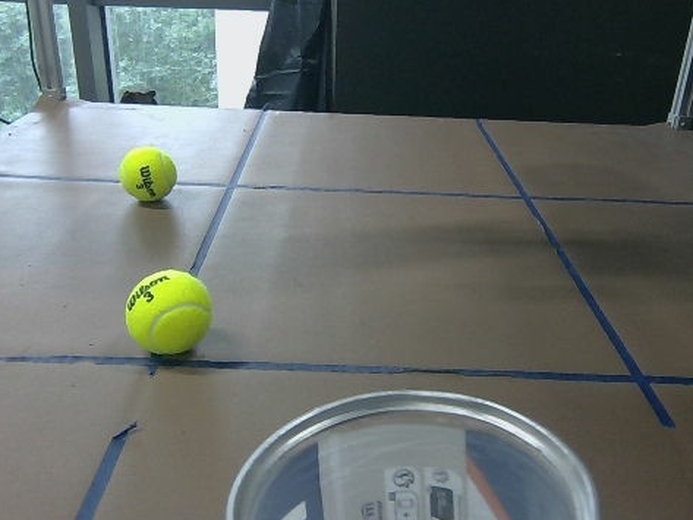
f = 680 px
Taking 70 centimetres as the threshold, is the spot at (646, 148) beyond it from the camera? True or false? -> True
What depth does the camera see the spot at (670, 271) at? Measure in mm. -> 741 millimetres
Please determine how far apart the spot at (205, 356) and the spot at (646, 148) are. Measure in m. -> 0.906 metres
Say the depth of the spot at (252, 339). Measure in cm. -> 59.4 centimetres
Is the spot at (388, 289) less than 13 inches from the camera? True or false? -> False
